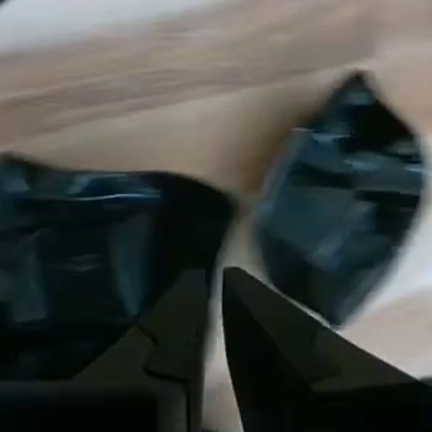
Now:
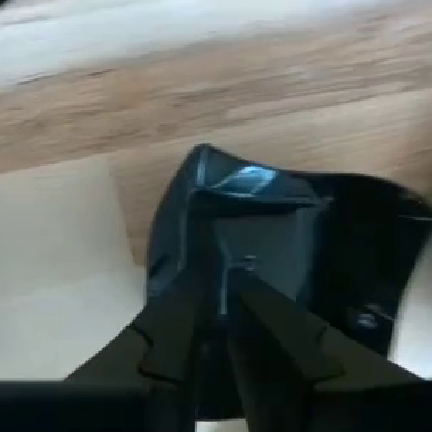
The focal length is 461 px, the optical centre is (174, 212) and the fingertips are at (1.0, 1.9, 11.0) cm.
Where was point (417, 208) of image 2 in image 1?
[219, 202]
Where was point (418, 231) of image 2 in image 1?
[220, 224]
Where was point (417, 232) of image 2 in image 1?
[219, 226]
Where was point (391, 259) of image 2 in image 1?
[202, 252]
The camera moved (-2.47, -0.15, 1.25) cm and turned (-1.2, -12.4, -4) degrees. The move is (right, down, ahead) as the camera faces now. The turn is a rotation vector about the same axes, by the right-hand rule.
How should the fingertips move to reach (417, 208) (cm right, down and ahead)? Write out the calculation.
Same point in image 1: (219, 202)
Lens distortion: small
With the camera's turn undone = (219, 202) rotated by (1.2, 12.4, 4) degrees = (325, 199)
Parallax in x = 325 - 417 = -92 px
Pixels from centre = 325 - 174 = 151 px
Depth = (focal length * move right - pixels from centre * move ahead) / parallax = (461 * (-2.47) - 151 * 1.25) / (-92) = (-1138.67 - 188.75) / (-92) = -1327.42 / (-92) = 14.4 cm
Right of the camera = (x - centre x) * depth / focal length = (417 - 174) * 14.4 / 461 = 7.6 cm
Down from the camera = (y - centre y) * depth / focal length = (208 - 212) * 14.4 / 461 = -0.1 cm
From the fingertips = (right, down, depth) - fingertips = (7.6, -0.1, 14.4) - (1.0, 1.9, 11.0) = (6.6, -2.0, 3.4) cm
Would closing now pinch that exact spot? no
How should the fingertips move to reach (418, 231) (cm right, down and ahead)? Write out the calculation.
Same point in image 1: (220, 224)
Lens distortion: small
With the camera's turn undone = (220, 224) rotated by (1.2, 12.4, 4) degrees = (324, 222)
Parallax in x = 324 - 418 = -94 px
Pixels from centre = 324 - 174 = 150 px
Depth = (focal length * move right - pixels from centre * move ahead) / parallax = (461 * (-2.47) - 150 * 1.25) / (-94) = (-1138.67 - 187.5) / (-94) = -1326.17 / (-94) = 14.1 cm
Right of the camera = (x - centre x) * depth / focal length = (418 - 174) * 14.1 / 461 = 7.5 cm
Down from the camera = (y - centre y) * depth / focal length = (231 - 212) * 14.1 / 461 = 0.6 cm
From the fingertips = (right, down, depth) - fingertips = (7.5, 0.6, 14.1) - (1.0, 1.9, 11.0) = (6.5, -1.3, 3.1) cm
Would closing now pinch that exact spot? no
